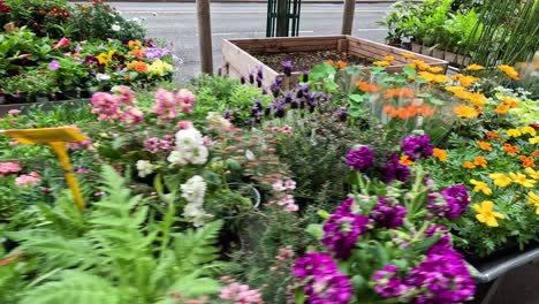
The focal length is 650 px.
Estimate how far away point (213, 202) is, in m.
1.950
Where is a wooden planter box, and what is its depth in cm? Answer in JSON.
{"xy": [303, 44], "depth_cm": 383.9}
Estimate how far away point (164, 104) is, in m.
2.035
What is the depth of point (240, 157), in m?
2.032
